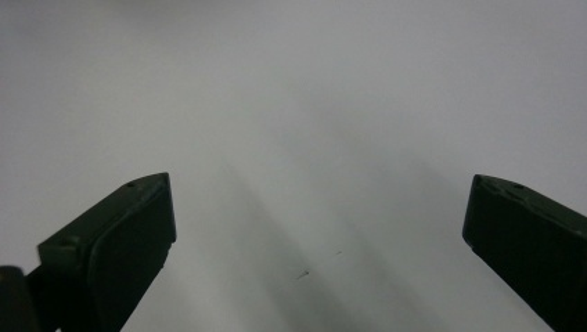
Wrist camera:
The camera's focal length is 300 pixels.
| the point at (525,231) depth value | 3 inches |
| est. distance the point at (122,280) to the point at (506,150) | 7 inches |
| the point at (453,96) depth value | 7 inches |
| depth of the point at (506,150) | 6 inches |
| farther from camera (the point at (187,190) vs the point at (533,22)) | the point at (533,22) |
